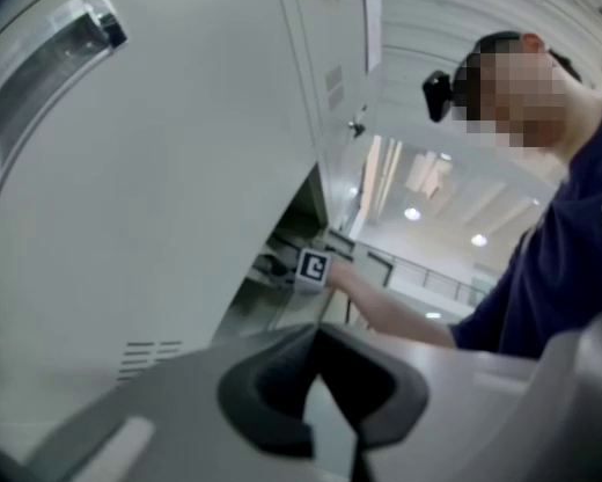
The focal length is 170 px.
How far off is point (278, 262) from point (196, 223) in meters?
0.223

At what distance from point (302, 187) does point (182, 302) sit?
320 mm

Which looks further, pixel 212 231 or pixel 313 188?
pixel 313 188

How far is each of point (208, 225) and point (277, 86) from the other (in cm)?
15.3

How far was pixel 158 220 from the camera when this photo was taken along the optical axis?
10.7 cm

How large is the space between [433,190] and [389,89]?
11.424ft

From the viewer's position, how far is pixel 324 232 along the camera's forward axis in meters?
0.491

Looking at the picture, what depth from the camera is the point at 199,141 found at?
0.361 feet

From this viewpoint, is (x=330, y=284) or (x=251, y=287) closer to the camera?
(x=330, y=284)

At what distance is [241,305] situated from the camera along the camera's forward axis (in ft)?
1.685

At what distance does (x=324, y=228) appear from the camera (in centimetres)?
49.6

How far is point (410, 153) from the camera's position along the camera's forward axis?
3.297m

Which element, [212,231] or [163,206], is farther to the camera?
[212,231]

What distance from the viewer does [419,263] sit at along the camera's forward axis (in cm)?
431.7

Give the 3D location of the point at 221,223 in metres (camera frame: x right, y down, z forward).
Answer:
(-0.077, -0.017, 0.162)

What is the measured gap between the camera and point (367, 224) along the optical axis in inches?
207.30

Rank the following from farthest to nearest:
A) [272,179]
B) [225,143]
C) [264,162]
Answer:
[272,179] > [264,162] > [225,143]

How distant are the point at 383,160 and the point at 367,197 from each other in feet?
4.193

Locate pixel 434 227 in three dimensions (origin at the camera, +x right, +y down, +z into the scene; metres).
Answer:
(4.017, -0.391, 4.402)

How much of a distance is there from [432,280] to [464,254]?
4.229 feet

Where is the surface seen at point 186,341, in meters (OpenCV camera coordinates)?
(-0.130, 0.113, 0.166)

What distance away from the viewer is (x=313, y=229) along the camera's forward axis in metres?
0.549

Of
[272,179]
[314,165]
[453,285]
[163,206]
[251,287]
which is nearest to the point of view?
[163,206]
